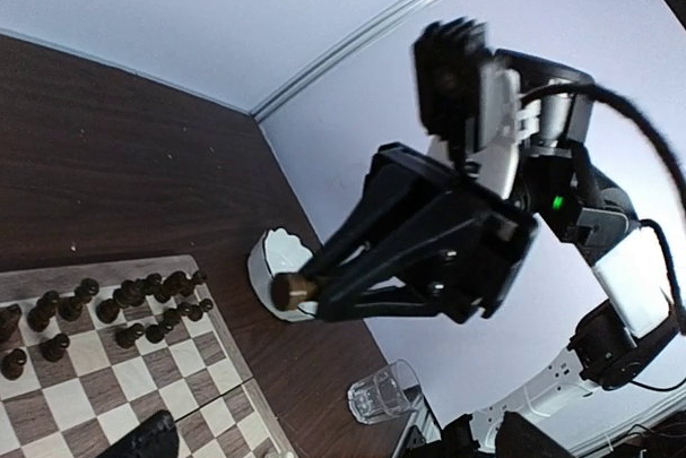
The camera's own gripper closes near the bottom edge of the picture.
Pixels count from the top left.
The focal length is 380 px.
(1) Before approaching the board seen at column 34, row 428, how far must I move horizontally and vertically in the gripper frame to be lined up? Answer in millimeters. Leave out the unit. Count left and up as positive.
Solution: (186, -85)
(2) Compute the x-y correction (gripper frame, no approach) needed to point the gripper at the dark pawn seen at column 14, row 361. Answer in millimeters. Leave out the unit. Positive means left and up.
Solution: (187, -42)
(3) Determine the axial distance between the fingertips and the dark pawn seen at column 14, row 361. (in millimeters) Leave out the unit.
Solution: 51
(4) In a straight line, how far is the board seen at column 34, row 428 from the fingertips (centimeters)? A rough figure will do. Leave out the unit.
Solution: 21
